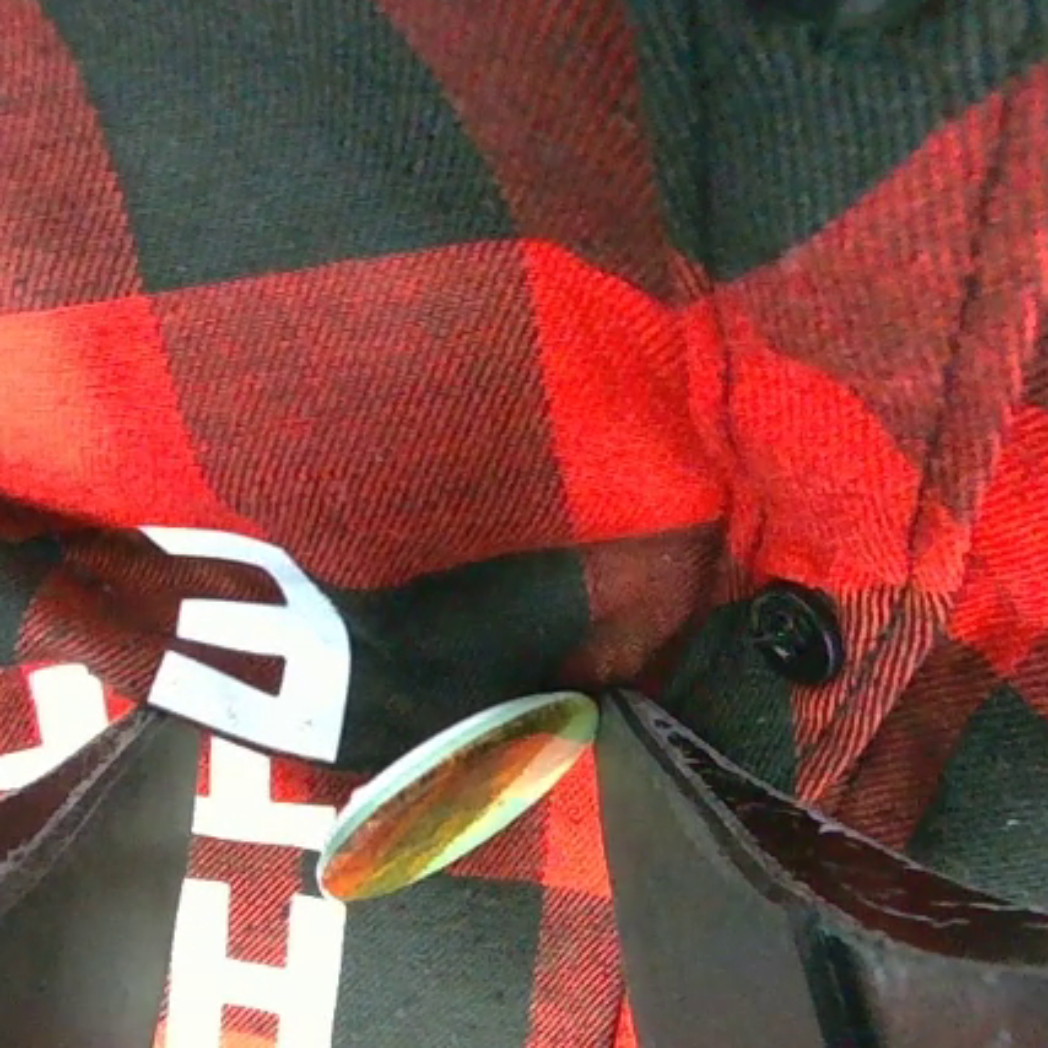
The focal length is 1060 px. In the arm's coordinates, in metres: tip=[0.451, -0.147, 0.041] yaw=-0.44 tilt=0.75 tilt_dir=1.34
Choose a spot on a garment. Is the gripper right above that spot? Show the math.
Garment: pixel (310, 354)
Going straight down, the gripper lands at: (395, 717)
Gap right in the picture ≈ -0.002 m
Gap up in the picture ≈ 0.049 m
Picture right, in the arm's axes = (cos(yaw), sin(yaw)) = (cos(-0.44), sin(-0.44)) = (0.905, -0.426)
Picture up, in the arm's axes = (-sin(yaw), cos(yaw)) = (0.426, 0.905)
Move = gap right · picture right + gap up · picture up = -0.002 · (0.905, -0.426) + 0.049 · (0.426, 0.905) = (0.019, 0.045) m
New position = tip + move = (0.451, -0.147) + (0.019, 0.045) = (0.470, -0.102) m
Distance to move = √(0.019² + 0.045²) = 0.049 m
Lined up (within 0.02 m)? 0.049 ≥ 0.02, so no
